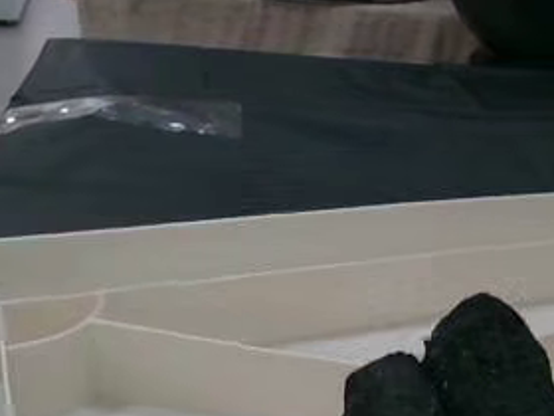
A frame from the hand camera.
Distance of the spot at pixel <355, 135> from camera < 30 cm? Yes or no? No
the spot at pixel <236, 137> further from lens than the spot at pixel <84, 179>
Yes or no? Yes
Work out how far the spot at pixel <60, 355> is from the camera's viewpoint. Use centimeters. ~24.2 cm
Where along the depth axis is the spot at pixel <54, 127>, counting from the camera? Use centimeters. ~56.5 cm
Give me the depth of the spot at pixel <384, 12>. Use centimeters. ~98.7 cm
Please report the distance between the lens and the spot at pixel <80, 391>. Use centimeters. ~24.6 cm
